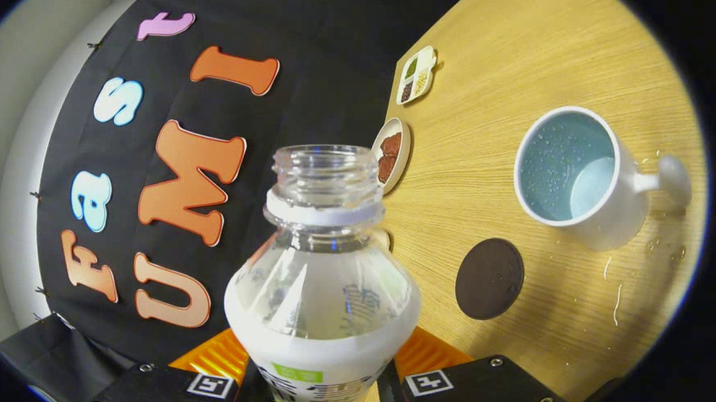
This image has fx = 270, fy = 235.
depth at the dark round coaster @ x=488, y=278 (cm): 26.8
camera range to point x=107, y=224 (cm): 57.9
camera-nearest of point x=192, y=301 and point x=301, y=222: point x=301, y=222
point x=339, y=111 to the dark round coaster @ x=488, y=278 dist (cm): 67.4
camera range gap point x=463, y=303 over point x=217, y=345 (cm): 19.1
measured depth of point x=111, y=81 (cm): 55.9
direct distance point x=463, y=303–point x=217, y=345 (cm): 27.8
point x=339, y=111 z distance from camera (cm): 76.3
